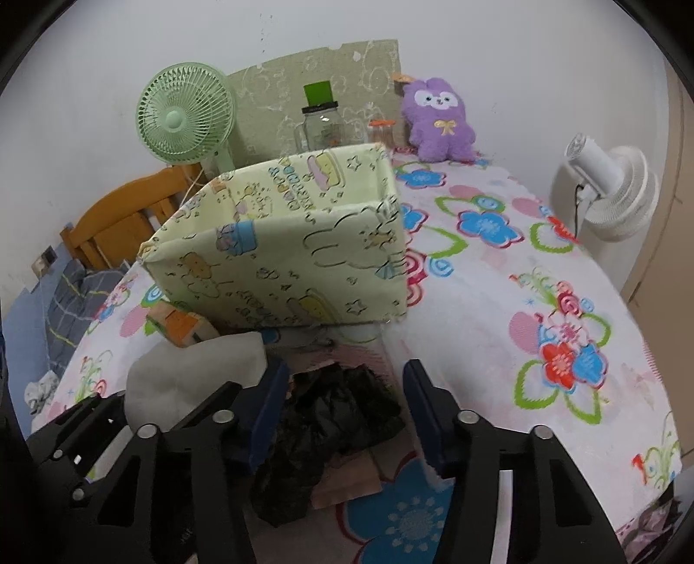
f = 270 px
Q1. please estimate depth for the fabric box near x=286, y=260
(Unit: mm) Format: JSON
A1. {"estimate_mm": 159}

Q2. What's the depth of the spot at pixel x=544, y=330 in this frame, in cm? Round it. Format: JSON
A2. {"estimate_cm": 16}

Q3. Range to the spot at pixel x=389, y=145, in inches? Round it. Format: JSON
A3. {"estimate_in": 20}

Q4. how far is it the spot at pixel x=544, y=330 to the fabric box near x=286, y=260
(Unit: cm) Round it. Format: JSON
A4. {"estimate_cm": 19}

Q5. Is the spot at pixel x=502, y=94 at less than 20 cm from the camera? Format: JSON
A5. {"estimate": false}

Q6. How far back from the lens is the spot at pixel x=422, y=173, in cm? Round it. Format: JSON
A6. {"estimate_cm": 41}

